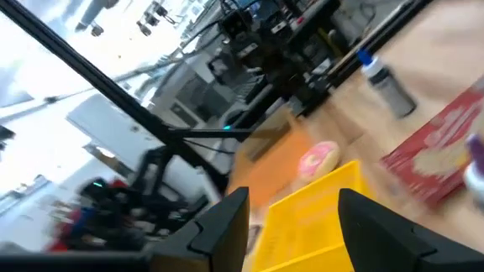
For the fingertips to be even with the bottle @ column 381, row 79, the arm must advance 30 cm.
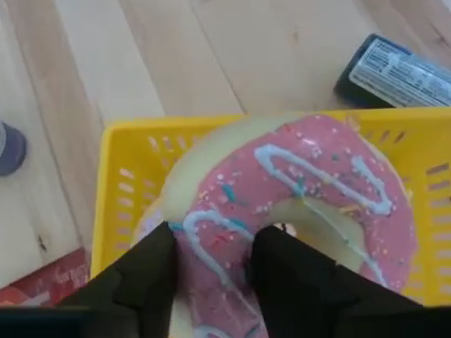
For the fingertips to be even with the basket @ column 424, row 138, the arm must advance 4 cm.
